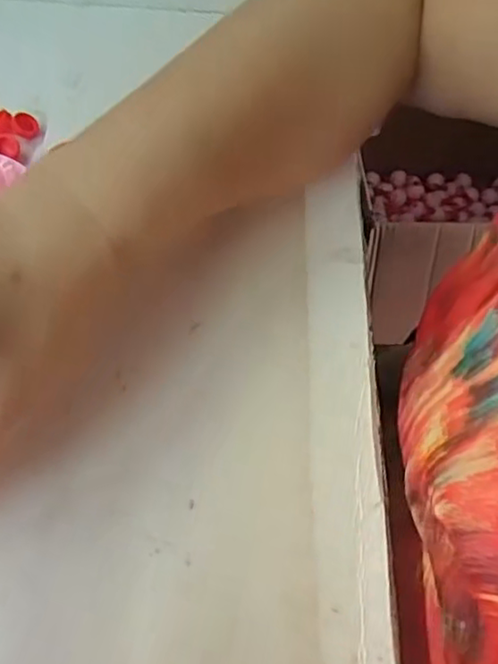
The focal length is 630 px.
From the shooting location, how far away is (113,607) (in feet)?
0.700

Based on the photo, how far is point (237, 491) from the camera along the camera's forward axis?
9.22 inches

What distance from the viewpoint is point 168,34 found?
0.356m

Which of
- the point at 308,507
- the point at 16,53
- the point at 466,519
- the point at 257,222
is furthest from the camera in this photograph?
the point at 16,53

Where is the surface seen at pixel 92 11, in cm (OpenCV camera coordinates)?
(-9.1, -18.6, 35.3)

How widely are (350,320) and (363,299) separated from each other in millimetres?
13

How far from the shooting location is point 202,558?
0.732 feet

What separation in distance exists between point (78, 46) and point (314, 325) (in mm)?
215

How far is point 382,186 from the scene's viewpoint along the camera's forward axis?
1.231 metres

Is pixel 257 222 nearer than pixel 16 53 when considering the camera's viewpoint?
Yes

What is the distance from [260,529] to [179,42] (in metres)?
0.273

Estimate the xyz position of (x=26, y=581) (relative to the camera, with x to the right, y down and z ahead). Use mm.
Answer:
(-75, 84, 213)

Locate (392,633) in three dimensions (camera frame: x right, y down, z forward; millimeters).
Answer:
(48, 101, 222)

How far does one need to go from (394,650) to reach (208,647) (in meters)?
0.062

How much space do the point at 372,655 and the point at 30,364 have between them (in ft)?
0.484

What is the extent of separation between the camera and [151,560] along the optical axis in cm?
22.1

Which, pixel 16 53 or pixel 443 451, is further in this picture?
pixel 16 53

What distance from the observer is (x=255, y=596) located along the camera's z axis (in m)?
0.219

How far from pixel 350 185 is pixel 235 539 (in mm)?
167

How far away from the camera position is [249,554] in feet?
0.740

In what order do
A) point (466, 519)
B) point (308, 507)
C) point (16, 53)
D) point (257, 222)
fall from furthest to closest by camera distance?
1. point (16, 53)
2. point (257, 222)
3. point (308, 507)
4. point (466, 519)

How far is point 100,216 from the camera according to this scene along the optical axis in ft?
0.696
